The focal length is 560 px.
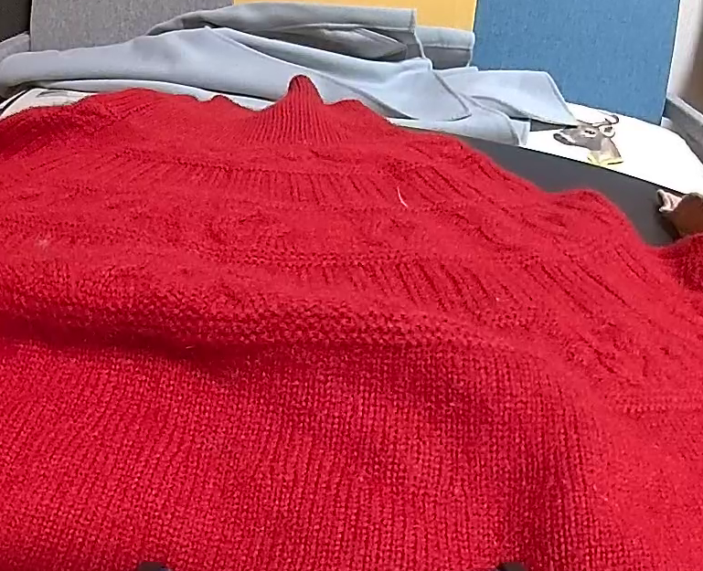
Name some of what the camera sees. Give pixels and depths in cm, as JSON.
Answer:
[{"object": "light blue garment", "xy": [270, 53], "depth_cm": 72.6}, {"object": "spread red sweater", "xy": [250, 375], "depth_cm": 14.1}]

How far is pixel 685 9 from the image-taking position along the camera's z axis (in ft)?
3.155

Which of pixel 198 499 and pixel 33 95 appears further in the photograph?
pixel 33 95

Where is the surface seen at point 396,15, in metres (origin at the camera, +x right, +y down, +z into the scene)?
(0.065, -0.392, 0.737)

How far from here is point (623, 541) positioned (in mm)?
111

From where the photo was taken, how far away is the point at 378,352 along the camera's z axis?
14.5 cm

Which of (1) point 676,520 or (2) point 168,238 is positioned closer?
(1) point 676,520

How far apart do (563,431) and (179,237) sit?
135 mm

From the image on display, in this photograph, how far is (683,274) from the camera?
0.823 feet

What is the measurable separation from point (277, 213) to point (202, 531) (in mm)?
130

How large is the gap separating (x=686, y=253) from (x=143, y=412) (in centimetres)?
26.8

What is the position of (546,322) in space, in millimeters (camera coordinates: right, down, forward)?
(66, 11, 184)

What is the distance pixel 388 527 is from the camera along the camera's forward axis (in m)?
0.114

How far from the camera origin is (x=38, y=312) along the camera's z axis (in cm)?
13.5

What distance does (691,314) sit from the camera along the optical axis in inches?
8.67

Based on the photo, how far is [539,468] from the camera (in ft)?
0.415

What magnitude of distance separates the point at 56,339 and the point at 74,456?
0.120 feet

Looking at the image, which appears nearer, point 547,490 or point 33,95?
point 547,490
